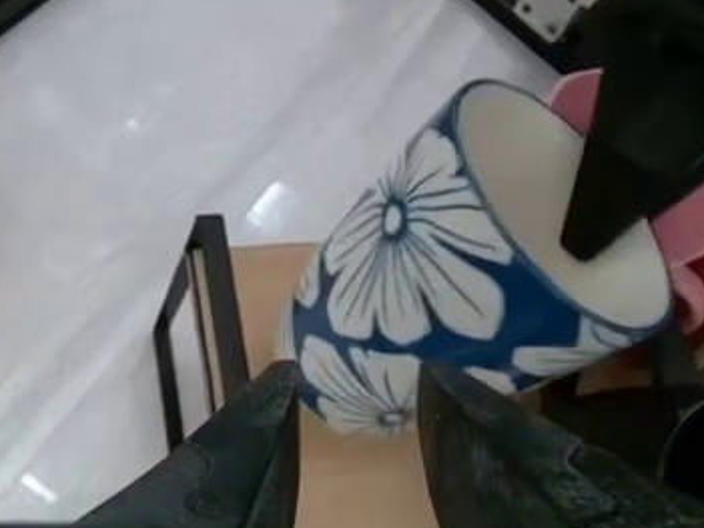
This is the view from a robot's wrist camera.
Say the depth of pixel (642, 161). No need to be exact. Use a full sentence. The estimated depth of pixel (642, 161) from the camera is 0.20 metres.
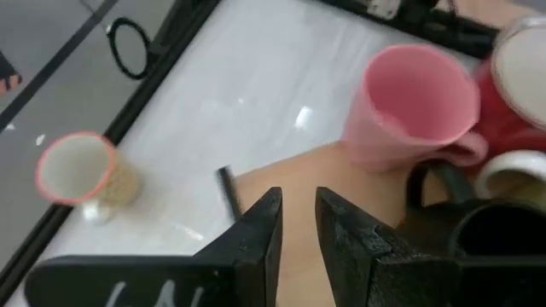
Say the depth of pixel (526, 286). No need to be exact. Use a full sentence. The estimated depth of pixel (526, 286) from the camera is 0.03 metres.
